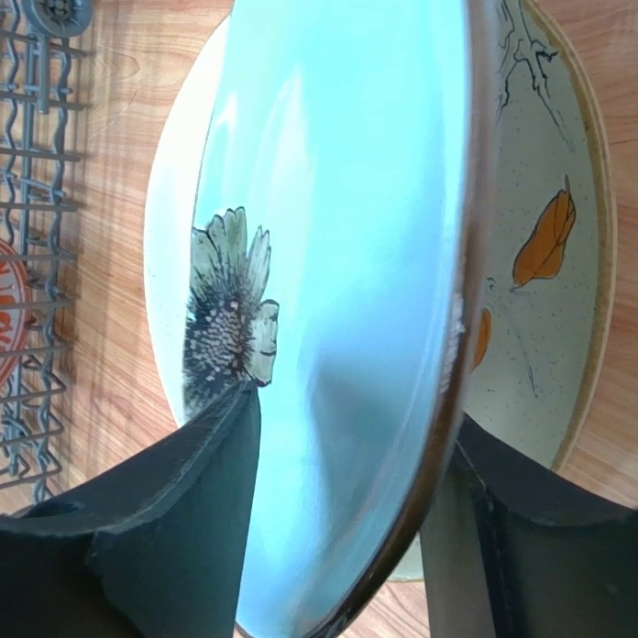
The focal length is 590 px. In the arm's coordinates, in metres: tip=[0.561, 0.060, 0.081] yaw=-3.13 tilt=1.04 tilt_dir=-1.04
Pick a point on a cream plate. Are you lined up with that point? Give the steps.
Cream plate: pixel (539, 314)
Going straight down, the gripper lands at: (448, 373)
Gap right in the image ≈ 0.037 m
Gap up in the image ≈ 0.020 m
Image right, in the arm's axes = (cos(yaw), sin(yaw)) = (cos(-3.13), sin(-3.13)) = (-1.000, -0.012)
Image up, in the arm's axes = (-sin(yaw), cos(yaw)) = (0.012, -1.000)
Move = gap right * image right + gap up * image up = 0.037 * (-1.000, -0.012) + 0.020 * (0.012, -1.000) = (-0.037, -0.020) m
New position = tip + move = (0.561, 0.060) + (-0.037, -0.020) = (0.524, 0.040) m
Distance to move = sqrt((-0.037)^2 + (-0.020)^2) = 0.042 m
Lined up (within 0.02 m)? 0.042 >= 0.02, so no
